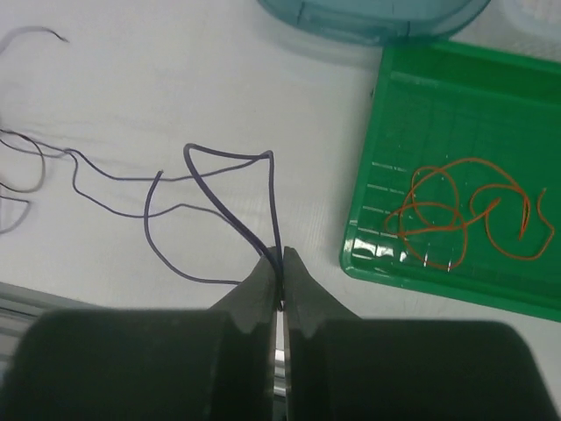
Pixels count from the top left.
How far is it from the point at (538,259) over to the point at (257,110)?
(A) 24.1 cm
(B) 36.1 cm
B
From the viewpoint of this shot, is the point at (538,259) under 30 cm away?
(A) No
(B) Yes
A
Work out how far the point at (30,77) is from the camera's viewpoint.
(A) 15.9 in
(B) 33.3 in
A
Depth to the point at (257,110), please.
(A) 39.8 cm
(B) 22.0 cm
A
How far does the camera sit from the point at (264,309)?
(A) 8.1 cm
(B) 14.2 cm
A
